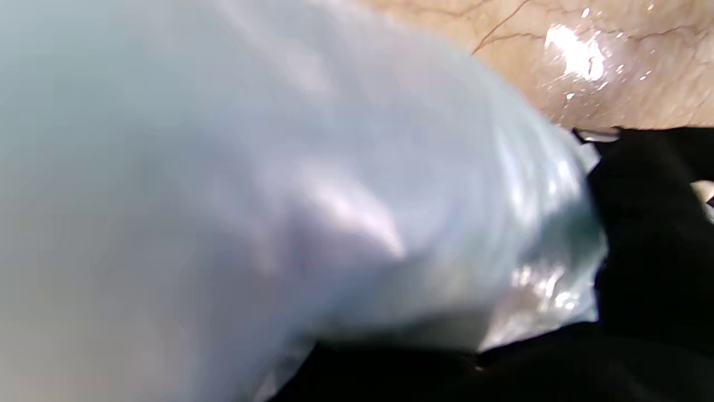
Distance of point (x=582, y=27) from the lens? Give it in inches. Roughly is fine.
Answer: 6 in, roughly.
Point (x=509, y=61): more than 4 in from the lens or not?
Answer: Yes
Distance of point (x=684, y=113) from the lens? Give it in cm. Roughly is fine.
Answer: Roughly 29 cm.
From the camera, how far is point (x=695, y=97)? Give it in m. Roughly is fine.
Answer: 0.29 m.
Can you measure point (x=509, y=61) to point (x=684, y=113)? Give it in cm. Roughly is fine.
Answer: Straight line: 29 cm.
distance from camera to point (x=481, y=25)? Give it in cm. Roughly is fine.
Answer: Point (x=481, y=25) sits about 13 cm away.
